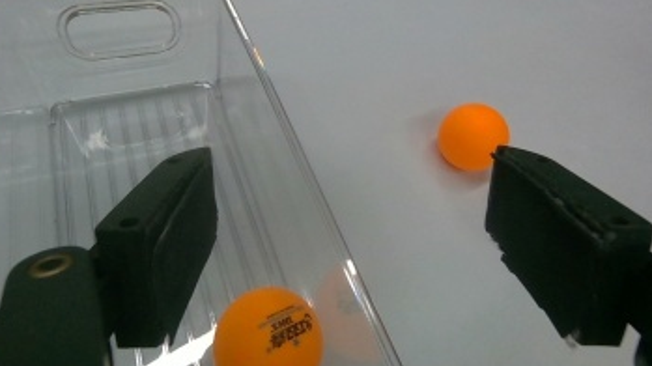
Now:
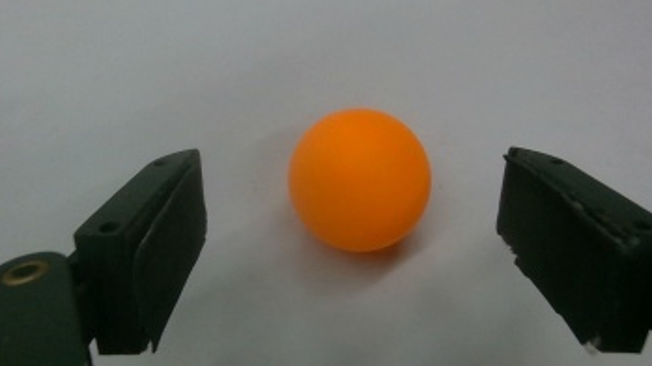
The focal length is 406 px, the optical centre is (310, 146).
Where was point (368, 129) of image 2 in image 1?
[486, 111]
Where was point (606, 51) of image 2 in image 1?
[587, 99]
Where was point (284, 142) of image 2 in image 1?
[422, 120]
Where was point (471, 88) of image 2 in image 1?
[515, 108]
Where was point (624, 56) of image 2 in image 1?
[596, 104]
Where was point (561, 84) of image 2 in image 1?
[562, 113]
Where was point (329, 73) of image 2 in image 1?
[439, 89]
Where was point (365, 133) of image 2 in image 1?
[485, 112]
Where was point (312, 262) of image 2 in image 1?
[444, 176]
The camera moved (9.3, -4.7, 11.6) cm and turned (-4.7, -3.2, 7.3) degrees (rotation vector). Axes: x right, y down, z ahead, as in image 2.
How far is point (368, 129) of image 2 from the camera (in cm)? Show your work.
Same point in image 1: (486, 111)
Lens distortion: small
Corrected for the turn = (486, 111) rotated by (4.7, 3.2, -7.3) degrees = (508, 51)
Parallax in x = 508 - 368 = 140 px
Pixels from centre = 508 - 310 = 198 px
Depth = (focal length × move right - pixels from centre × move ahead) / parallax = (406 × 9.3 - 198 × 11.6) / 140 = (3775.8 - 2296.8) / 140 = 1479 / 140 = 10.6 cm
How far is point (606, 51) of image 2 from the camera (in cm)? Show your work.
Same point in image 1: (587, 99)
Lens distortion: small
Corrected for the turn = (587, 99) rotated by (4.7, 3.2, -7.3) degrees = (616, 24)
Parallax in y = 24 - 51 = -27 px
Pixels from centre = 24 - 146 = -122 px
Depth = (focal length × move down - pixels from centre × move ahead) / parallax = (406 × (-4.7) - (-122) × 11.6) / (-27) = (-1908.2 - (-1415.2)) / (-27) = -493 / (-27) = 18.3 cm
